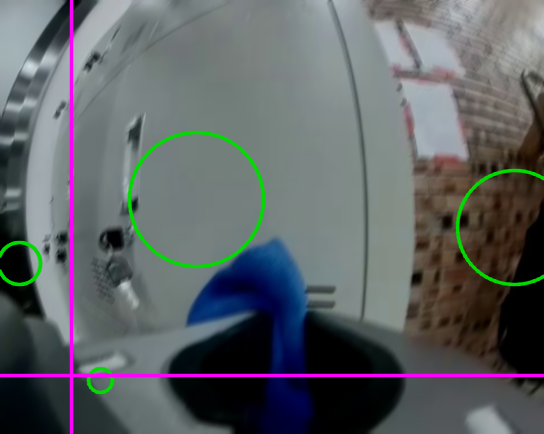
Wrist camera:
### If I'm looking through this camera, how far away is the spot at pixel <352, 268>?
108 millimetres

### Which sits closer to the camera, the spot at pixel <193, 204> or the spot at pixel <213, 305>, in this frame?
The spot at pixel <213, 305>

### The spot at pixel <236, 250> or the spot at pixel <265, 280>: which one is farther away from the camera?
The spot at pixel <236, 250>

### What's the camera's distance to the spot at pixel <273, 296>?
103 millimetres

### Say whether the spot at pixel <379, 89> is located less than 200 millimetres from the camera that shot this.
Yes

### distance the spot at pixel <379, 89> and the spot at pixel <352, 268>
126 millimetres

